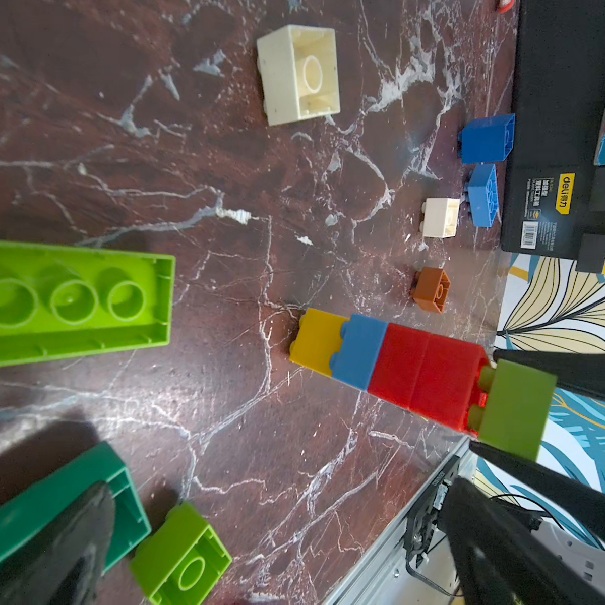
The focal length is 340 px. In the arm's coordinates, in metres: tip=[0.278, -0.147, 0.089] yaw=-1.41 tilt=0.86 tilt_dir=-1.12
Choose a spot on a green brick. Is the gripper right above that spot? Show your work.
Green brick: at (23, 303)
Spot straight below the gripper: (149, 399)
Error right in the picture ≈ -0.038 m
Error up in the picture ≈ 0.048 m
Picture right, in the arm's axes = (cos(yaw), sin(yaw)) = (cos(-1.41), sin(-1.41)) = (0.160, -0.987)
Picture up, in the arm's axes = (-sin(yaw), cos(yaw)) = (0.987, 0.160)
Move = error right × picture right + error up × picture up = -0.038 × (0.160, -0.987) + 0.048 × (0.987, 0.160) = (0.041, 0.045) m
New position = tip + move = (0.278, -0.147) + (0.041, 0.045) = (0.319, -0.102) m
Length of the move = √(0.041² + 0.045²) = 0.061 m
Lined up (within 0.02 m)? 0.061 ≥ 0.02, so no
